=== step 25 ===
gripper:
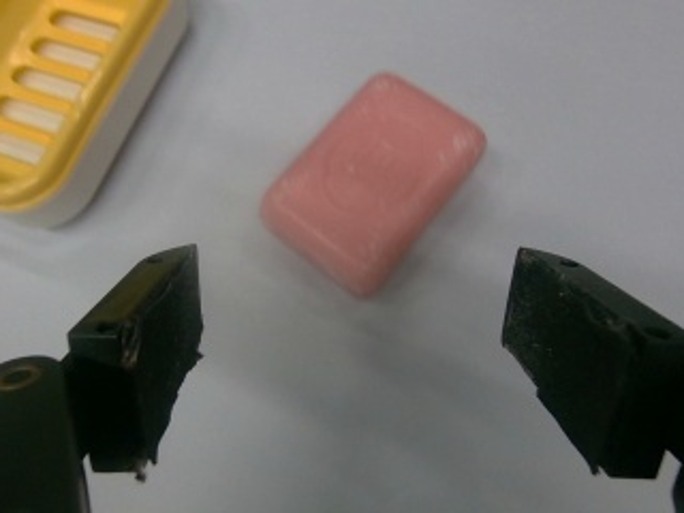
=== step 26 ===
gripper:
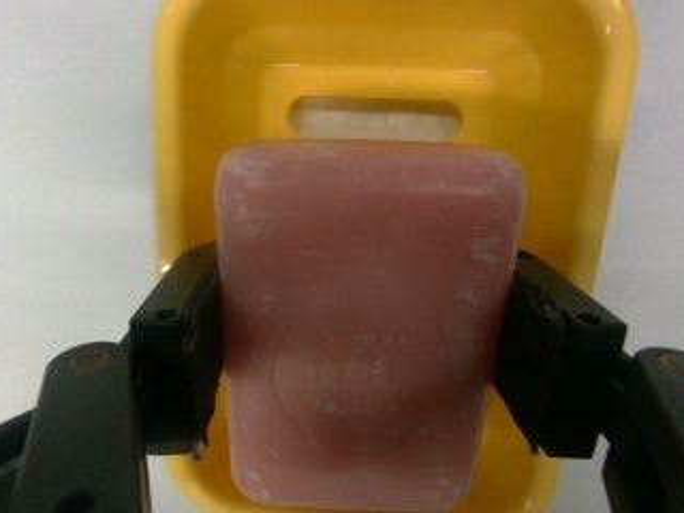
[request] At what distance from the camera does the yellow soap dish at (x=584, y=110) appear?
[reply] 96 millimeters
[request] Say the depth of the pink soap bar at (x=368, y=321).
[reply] 74 millimeters
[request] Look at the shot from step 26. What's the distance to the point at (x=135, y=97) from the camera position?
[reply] 126 millimeters
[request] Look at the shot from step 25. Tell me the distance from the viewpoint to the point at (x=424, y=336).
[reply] 180 millimeters
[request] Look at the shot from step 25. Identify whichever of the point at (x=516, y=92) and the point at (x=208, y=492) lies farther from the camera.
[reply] The point at (x=516, y=92)
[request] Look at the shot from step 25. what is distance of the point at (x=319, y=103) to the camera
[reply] 210 millimeters
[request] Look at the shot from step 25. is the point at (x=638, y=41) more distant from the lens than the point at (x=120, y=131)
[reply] Yep
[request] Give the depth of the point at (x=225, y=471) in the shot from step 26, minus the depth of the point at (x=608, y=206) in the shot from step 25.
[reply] -94 millimeters
